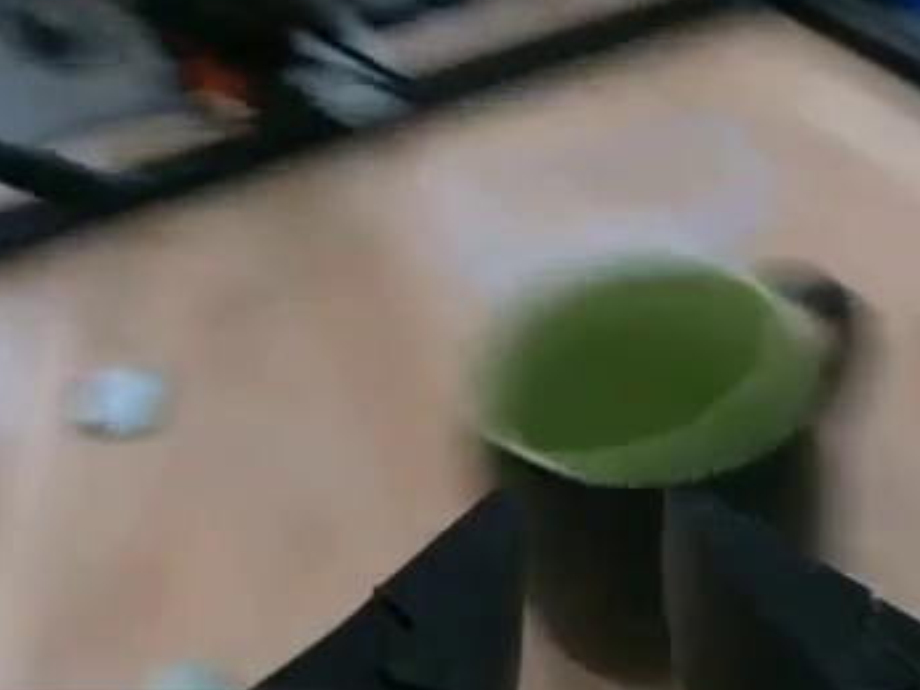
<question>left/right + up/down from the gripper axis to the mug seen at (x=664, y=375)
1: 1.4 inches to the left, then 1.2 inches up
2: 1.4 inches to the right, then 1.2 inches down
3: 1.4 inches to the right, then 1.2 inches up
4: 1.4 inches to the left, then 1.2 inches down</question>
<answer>2</answer>
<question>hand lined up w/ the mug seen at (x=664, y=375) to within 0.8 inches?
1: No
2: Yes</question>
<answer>1</answer>
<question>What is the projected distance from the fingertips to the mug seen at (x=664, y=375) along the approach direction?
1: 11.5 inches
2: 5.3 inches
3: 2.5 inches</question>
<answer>2</answer>
